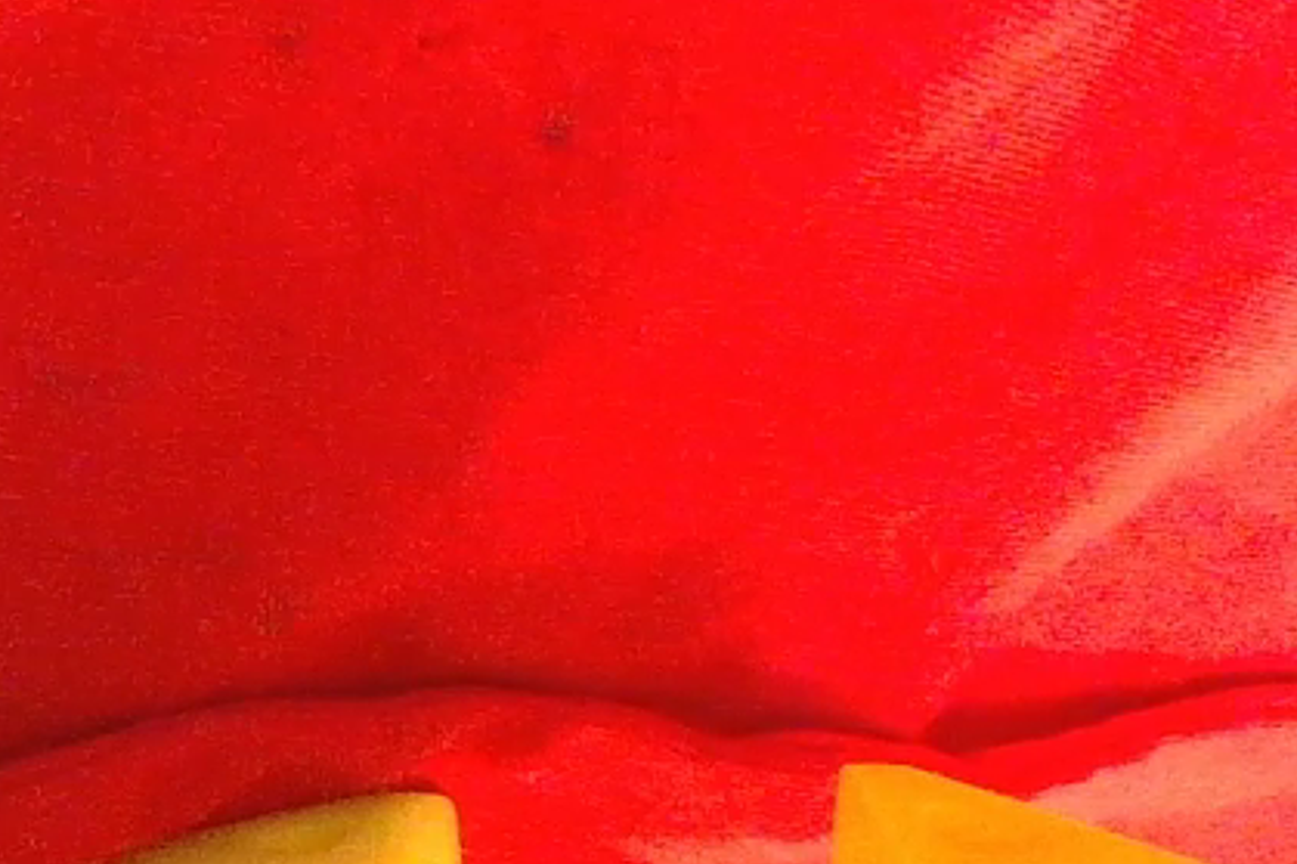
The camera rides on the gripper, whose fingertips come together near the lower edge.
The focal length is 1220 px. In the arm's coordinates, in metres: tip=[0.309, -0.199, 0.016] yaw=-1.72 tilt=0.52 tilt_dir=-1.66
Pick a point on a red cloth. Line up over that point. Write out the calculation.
Red cloth: pixel (747, 181)
Spot straight below the gripper: (623, 833)
Error right in the picture ≈ 0.008 m
Error up in the picture ≈ 0.051 m
Picture right, in the arm's axes = (cos(yaw), sin(yaw)) = (cos(-1.72), sin(-1.72)) = (-0.149, -0.989)
Picture up, in the arm's axes = (-sin(yaw), cos(yaw)) = (0.989, -0.149)
Move = error right · picture right + error up · picture up = 0.008 · (-0.149, -0.989) + 0.051 · (0.989, -0.149) = (0.049, -0.016) m
Target = tip + move = (0.309, -0.199) + (0.049, -0.016) = (0.358, -0.215) m
Length of the move = √(0.049² + (-0.016)²) = 0.052 m
Lined up to begin with (within 0.02 m)? 0.052 ≥ 0.02, so no
